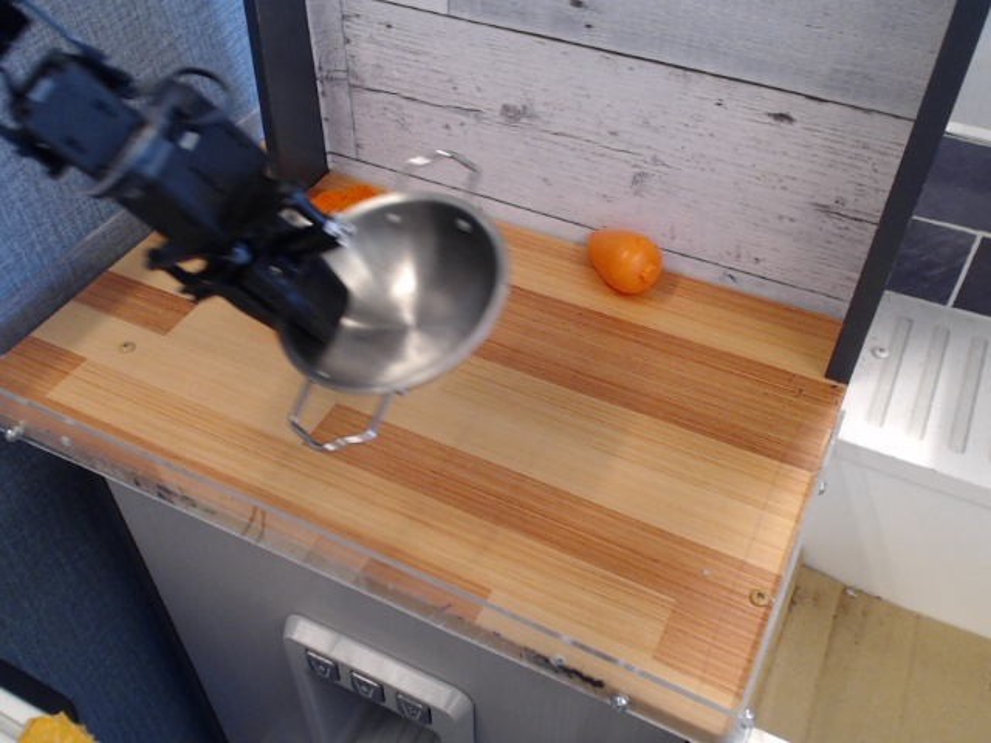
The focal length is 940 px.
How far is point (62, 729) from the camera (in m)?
0.256
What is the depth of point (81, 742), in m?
0.253
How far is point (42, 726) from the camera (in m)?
0.257
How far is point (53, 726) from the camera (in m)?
0.257
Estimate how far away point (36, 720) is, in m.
0.258
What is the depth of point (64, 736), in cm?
25.5
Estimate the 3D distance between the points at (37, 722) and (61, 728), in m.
0.007
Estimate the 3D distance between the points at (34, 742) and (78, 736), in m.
0.012
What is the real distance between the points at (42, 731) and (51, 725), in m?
0.003
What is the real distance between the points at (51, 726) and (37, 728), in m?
0.004
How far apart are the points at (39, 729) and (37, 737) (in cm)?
0.2
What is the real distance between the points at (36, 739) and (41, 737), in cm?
0.1
